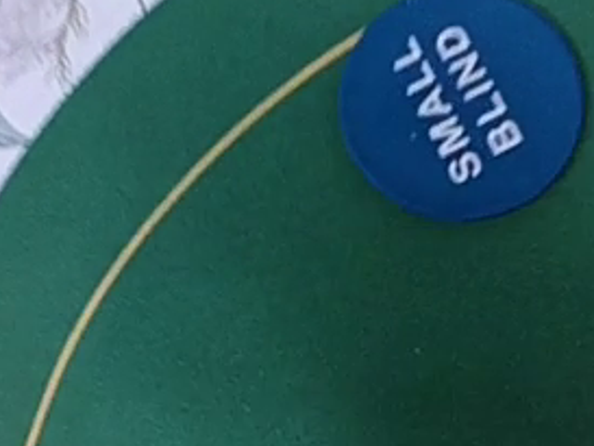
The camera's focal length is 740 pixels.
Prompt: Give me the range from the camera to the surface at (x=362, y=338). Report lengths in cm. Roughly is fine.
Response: I'd estimate 15 centimeters.

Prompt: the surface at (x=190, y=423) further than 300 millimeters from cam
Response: no

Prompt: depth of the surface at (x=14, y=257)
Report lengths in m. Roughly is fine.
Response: It's about 0.17 meters away.

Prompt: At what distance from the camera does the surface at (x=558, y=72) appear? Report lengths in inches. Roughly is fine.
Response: Roughly 5 inches.

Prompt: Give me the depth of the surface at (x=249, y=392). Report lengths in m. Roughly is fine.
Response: The depth is 0.15 meters.

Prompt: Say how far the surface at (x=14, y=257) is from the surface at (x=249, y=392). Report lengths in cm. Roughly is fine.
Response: It's about 6 centimeters.

